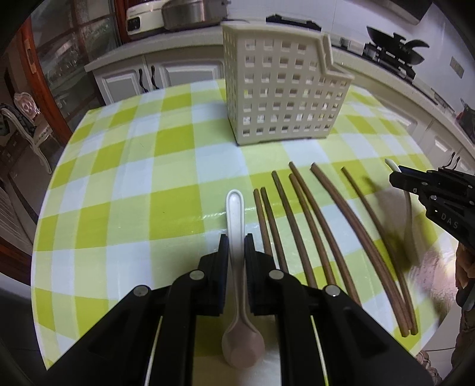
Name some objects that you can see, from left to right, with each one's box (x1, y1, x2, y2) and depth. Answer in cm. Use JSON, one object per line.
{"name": "beige plastic basket", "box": [222, 22, 354, 145], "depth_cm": 15.8}
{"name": "brown wooden chopstick", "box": [253, 189, 273, 256], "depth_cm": 15.8}
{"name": "brown wooden chopstick", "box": [260, 187, 288, 273], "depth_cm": 15.2}
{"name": "brown wooden chopstick", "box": [272, 171, 318, 288], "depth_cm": 14.7}
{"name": "brown wooden chopstick", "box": [289, 173, 336, 284], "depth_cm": 14.2}

